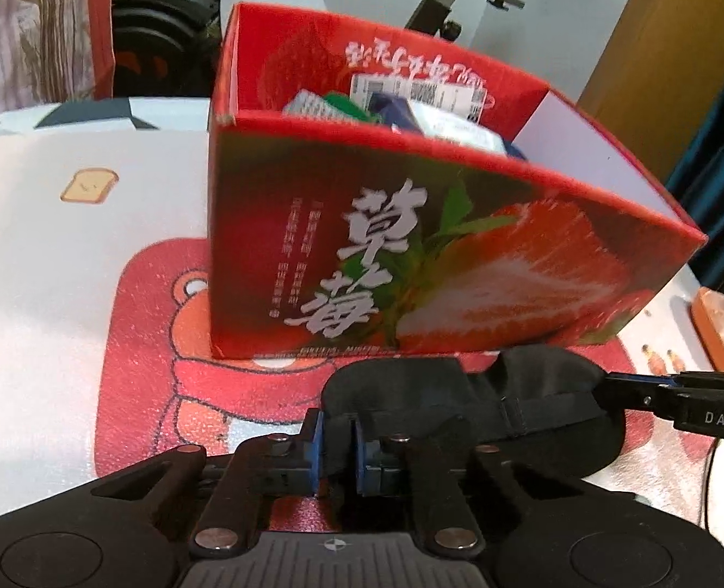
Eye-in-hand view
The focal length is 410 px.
Please compare point (347, 189) and point (206, 412) and say which is nearer to the camera.
=> point (347, 189)
camera to the red strawberry box at (399, 239) distance pls
Report lengths in inches. Just the number.
=> 6.1
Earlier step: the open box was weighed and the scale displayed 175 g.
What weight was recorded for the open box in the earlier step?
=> 175 g
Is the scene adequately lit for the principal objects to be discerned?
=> Yes, adequately lit
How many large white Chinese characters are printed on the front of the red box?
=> Two
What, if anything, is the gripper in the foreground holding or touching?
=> The gripper is holding a soft black fabric item.
What depth does the camera see the black sleep mask at (453, 391) at? Report lengths in inches. Just the number.
=> 7.5
